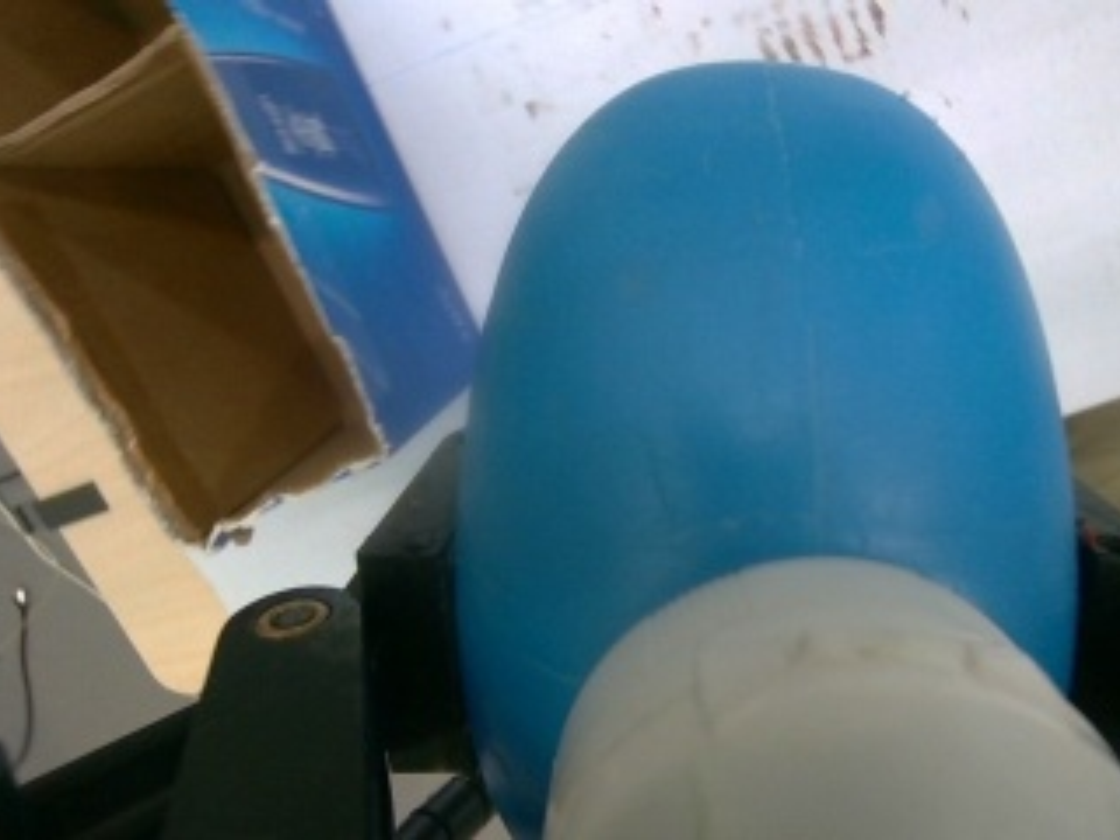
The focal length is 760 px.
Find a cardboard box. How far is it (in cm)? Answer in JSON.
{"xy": [155, 145], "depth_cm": 32.4}
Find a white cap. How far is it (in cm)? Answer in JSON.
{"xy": [817, 705], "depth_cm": 4.9}
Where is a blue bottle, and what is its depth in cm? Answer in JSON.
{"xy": [764, 393], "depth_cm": 6.9}
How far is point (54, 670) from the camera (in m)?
1.286
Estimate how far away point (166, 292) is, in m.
0.331
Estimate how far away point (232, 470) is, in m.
0.329
